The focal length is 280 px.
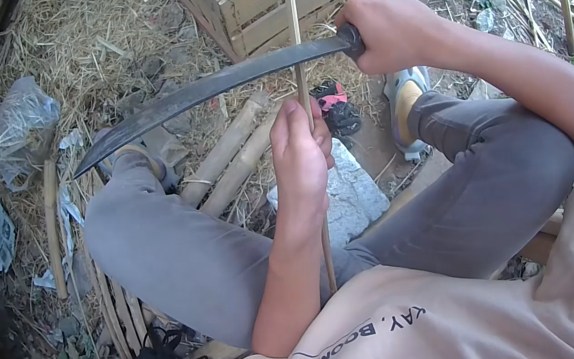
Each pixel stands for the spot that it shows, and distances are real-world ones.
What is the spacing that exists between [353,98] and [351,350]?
0.584 meters

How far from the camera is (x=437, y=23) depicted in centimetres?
20.3

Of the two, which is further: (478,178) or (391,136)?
(391,136)

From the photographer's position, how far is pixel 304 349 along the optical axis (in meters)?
0.263

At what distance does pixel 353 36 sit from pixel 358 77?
45.3 cm

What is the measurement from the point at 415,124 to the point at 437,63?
1.099ft

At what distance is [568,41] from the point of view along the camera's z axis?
613 mm

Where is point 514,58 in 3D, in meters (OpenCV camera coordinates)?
(0.199, -0.108, 0.170)

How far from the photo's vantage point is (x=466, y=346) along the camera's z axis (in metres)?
0.148

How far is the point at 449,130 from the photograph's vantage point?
1.202 ft

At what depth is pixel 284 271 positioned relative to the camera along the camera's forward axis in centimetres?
28.0

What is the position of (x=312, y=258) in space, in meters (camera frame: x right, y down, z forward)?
(0.026, 0.085, 0.290)

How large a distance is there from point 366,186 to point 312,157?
14.14 inches

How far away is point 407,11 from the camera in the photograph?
0.210 meters

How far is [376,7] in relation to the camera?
21.7 centimetres

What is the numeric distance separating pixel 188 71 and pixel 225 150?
0.260m

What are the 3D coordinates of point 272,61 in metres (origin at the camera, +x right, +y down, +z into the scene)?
(-0.015, -0.106, 0.237)

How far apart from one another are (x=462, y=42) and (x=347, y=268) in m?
0.377

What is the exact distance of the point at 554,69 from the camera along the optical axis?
0.152m
